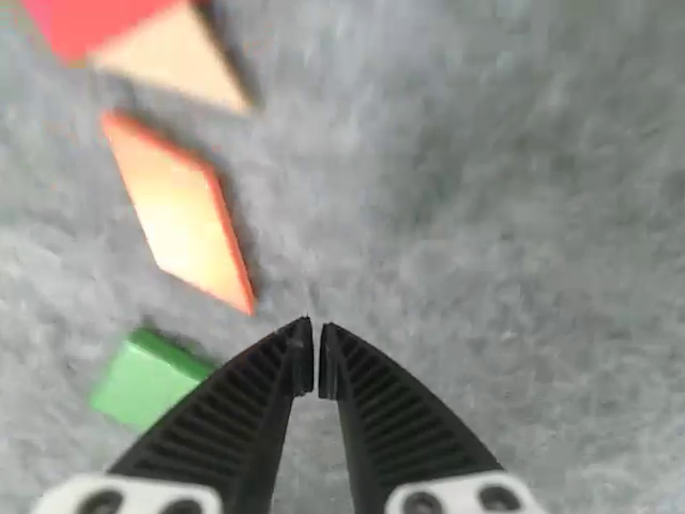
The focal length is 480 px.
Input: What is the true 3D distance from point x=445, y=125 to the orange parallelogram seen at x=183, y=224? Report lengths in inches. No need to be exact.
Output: 3
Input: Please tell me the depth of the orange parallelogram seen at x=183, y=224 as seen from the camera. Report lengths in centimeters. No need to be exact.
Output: 15
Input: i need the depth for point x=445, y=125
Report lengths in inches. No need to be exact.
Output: 6
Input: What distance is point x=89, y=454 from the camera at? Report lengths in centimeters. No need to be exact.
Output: 19
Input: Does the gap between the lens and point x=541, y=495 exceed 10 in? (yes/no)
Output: No
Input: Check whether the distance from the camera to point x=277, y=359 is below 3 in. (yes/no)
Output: No
